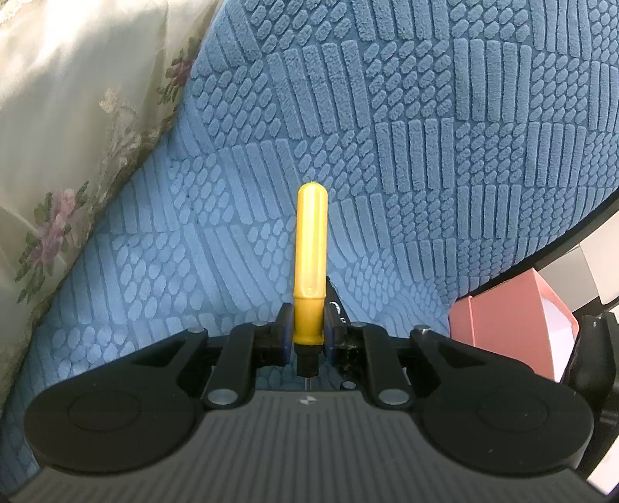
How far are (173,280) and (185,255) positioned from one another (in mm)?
22

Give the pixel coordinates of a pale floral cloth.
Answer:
[69,128]

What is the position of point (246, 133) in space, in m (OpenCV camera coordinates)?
(-0.047, -0.088, 0.201)

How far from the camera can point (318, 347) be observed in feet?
0.442

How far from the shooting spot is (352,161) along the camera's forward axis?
212 millimetres

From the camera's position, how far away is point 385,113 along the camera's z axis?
0.180 metres

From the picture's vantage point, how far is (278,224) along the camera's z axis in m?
0.240

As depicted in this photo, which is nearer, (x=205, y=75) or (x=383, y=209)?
(x=205, y=75)

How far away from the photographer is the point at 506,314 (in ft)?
0.820

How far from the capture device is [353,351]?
0.327 ft

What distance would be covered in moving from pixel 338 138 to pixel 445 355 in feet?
0.543

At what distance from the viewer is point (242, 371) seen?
7.1 centimetres

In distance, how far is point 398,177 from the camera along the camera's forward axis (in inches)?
8.60

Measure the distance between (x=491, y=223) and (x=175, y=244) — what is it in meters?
0.267

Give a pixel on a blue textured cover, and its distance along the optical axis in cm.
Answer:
(445, 155), 19.6 cm

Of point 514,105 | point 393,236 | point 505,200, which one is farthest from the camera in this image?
point 393,236

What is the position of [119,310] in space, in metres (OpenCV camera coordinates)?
(-0.116, 0.036, 0.147)

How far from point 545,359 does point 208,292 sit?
29.6 cm

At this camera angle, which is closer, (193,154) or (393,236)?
(193,154)
